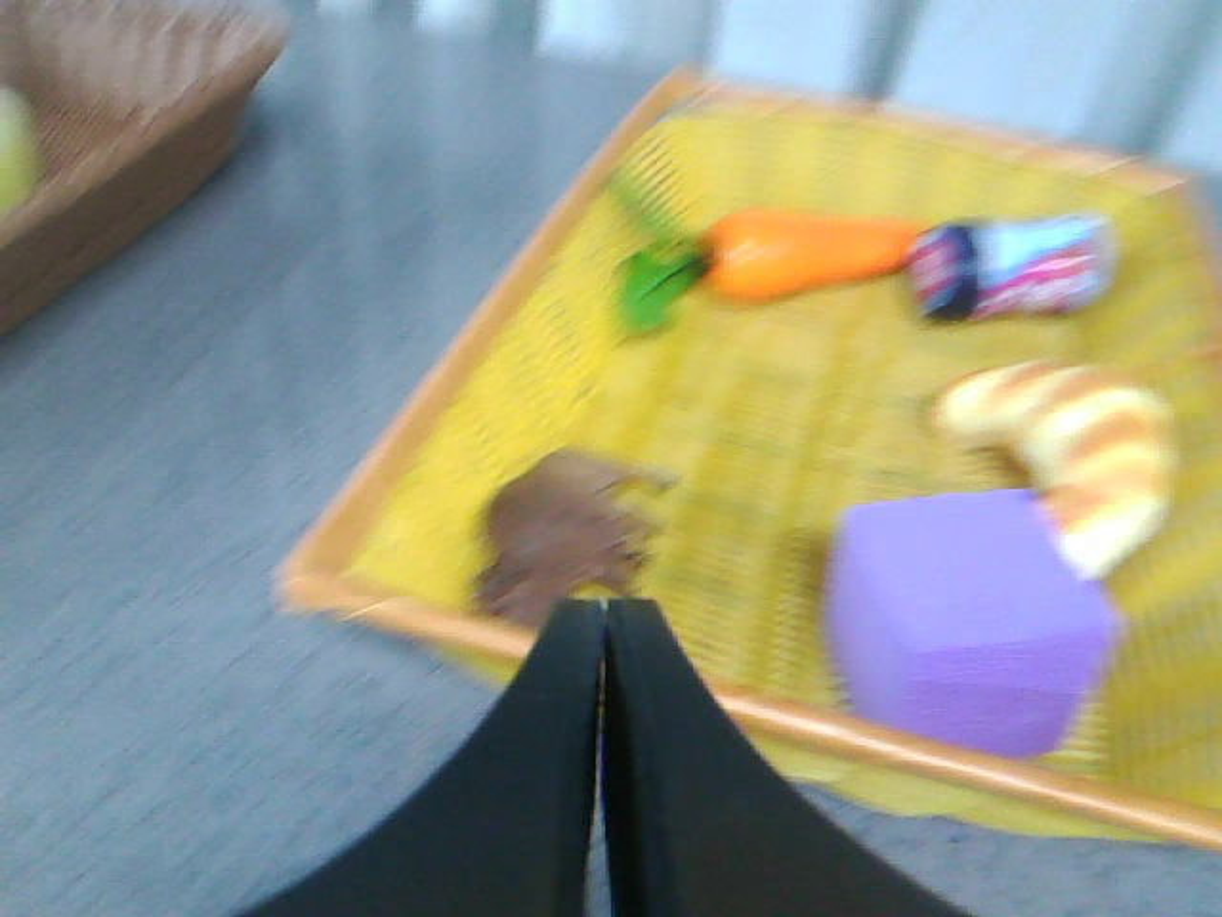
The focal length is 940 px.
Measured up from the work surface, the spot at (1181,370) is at 40 millimeters.
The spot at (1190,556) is 38 millimeters above the work surface.
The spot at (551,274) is 57 millimeters above the work surface.
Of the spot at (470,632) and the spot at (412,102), the spot at (470,632) is higher.
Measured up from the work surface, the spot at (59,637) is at 0 millimeters.
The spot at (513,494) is 41 millimeters above the work surface.
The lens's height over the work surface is 286 millimeters.
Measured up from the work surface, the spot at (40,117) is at 23 millimeters.
